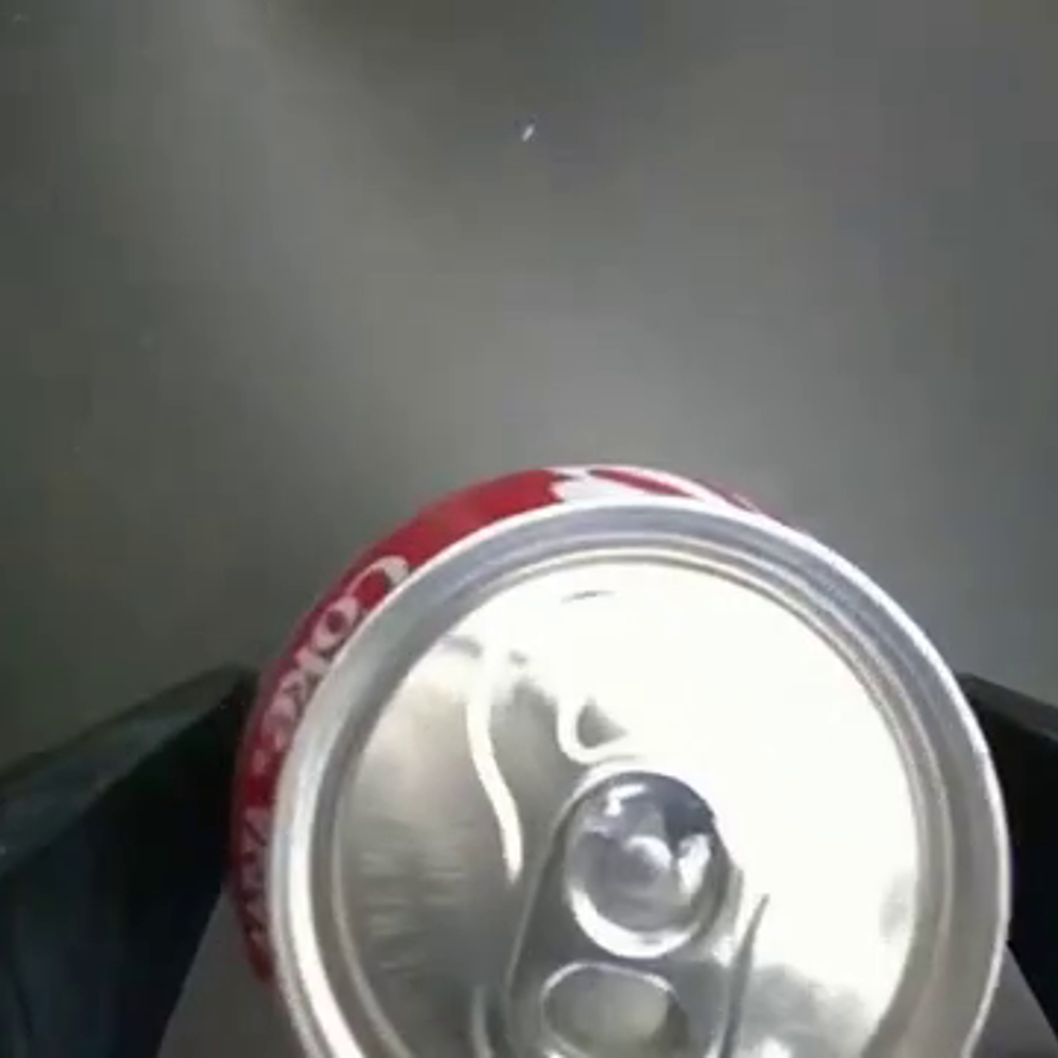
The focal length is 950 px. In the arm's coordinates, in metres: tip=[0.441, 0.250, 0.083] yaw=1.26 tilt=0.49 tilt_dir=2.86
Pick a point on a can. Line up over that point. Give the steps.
Can: pixel (624, 818)
Spot straight below the gripper: (592, 698)
Error right in the image ~ -0.002 m
Error up in the image ~ -0.007 m
Image right, in the arm's axes = (cos(yaw), sin(yaw)) = (cos(1.26), sin(1.26)) = (0.306, 0.952)
Image up, in the arm's axes = (-sin(yaw), cos(yaw)) = (-0.952, 0.306)
Move = error right * image right + error up * image up = -0.002 * (0.306, 0.952) + (-0.007) * (-0.952, 0.306) = (0.006, -0.004) m
Target = tip + move = (0.441, 0.250) + (0.006, -0.004) = (0.447, 0.246) m
Distance to move = sqrt(0.006**2 + (-0.004)**2) = 0.007 m
Lined up already (within 0.02 m)? 0.007 < 0.02, so yes
